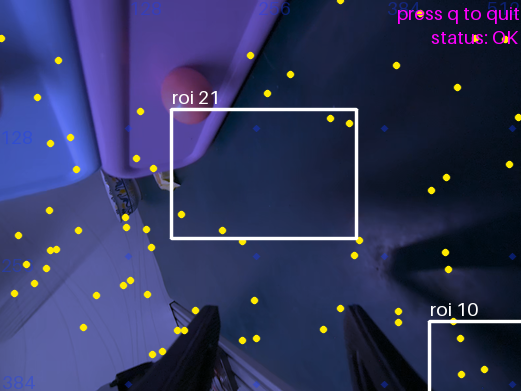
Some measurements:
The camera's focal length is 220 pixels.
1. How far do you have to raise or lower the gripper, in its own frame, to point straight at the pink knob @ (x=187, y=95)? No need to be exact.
up: 81 mm
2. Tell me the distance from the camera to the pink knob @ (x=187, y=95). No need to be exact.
~100 mm
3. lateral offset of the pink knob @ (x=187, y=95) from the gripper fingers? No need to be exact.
left: 43 mm
